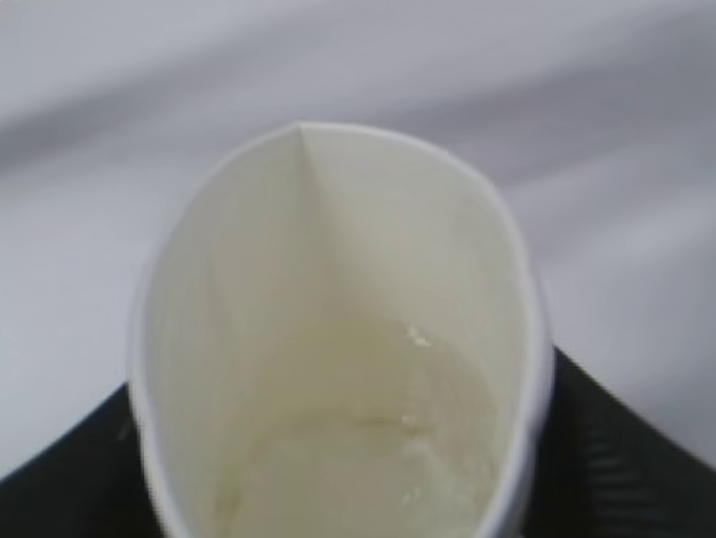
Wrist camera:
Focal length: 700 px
(1) Under 30 cm from the camera, the surface at [398, 71]?
Solution: No
(2) Under 100 cm from the camera, the surface at [20, 39]?
Solution: Yes
(3) Under 20 cm from the camera, the surface at [68, 108]?
Solution: No
(4) Under 79 cm from the camera, the surface at [543, 43]?
Solution: Yes
(5) Under 80 cm from the camera, the surface at [88, 235]?
Solution: Yes
